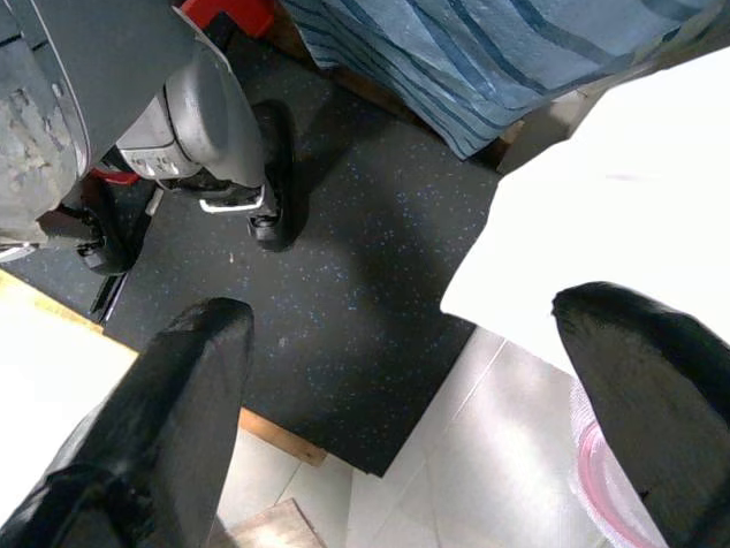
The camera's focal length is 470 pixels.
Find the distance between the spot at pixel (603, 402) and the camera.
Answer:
Depth: 87 millimeters.
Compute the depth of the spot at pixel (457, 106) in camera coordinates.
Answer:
That's 432 millimeters.
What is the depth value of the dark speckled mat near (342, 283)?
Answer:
Somewhere near 663 millimeters.
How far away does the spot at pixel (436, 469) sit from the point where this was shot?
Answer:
I'd say 565 millimeters.
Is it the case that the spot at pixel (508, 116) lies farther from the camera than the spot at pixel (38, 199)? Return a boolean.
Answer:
True
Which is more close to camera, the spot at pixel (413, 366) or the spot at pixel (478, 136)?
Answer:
The spot at pixel (478, 136), by the look of it.
